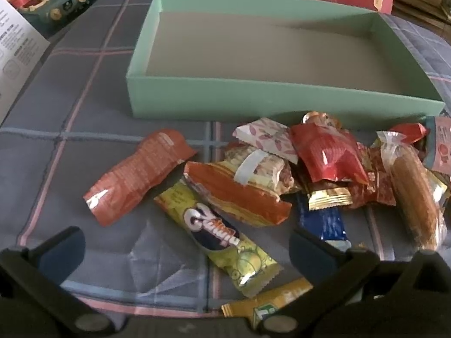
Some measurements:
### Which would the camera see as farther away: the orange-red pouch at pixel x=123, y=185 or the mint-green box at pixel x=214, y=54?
The mint-green box.

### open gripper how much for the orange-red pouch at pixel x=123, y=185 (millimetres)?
37mm.

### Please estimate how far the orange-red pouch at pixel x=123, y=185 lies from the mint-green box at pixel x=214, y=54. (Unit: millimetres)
242mm.

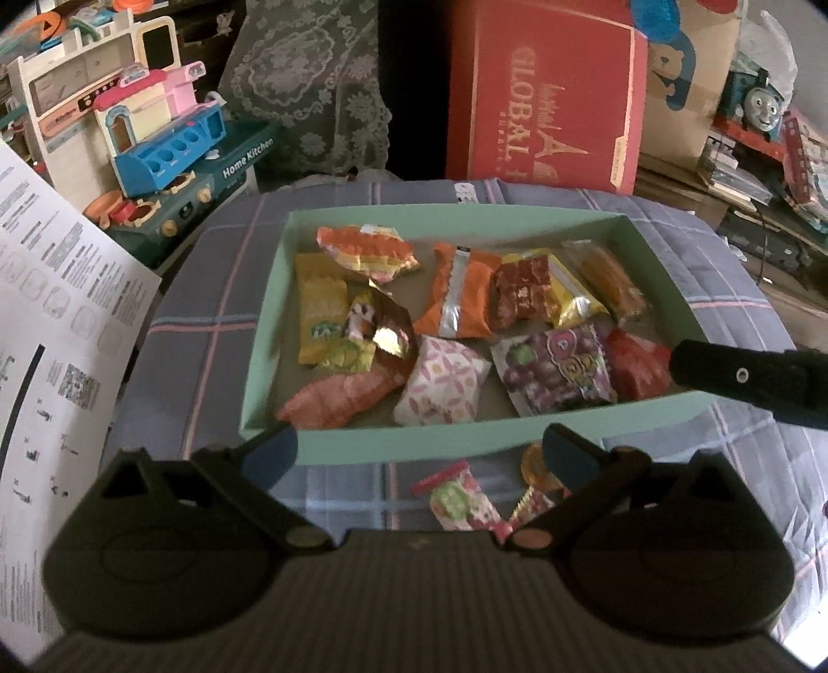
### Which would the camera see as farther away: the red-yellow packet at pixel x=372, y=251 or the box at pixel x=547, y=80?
The box.

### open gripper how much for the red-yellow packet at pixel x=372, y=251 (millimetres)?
43mm.

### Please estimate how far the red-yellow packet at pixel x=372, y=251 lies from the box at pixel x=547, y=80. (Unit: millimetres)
457mm.

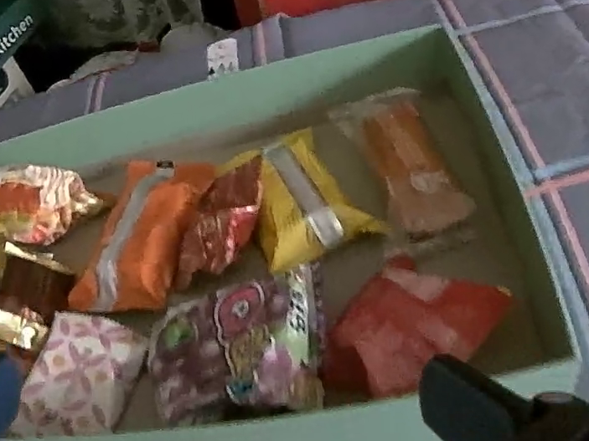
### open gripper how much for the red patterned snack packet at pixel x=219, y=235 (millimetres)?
36mm.

